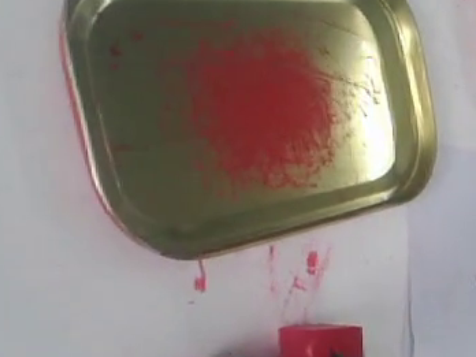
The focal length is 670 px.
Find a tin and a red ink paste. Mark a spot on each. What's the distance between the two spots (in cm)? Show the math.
Tin: at (159, 25), depth ≈ 19.0 cm
Red ink paste: at (263, 107), depth ≈ 21.1 cm
Offset in the image plane ≈ 3.4 cm
Depth offset = 21.1 - 19.0 = 2.1 cm
Straight-line distance = √(offset in the image plane² + depth offset²) = √(3.4² + 2.1²) = 4.0 cm
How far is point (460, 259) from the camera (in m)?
0.266
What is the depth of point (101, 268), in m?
0.174
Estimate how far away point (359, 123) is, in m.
0.237
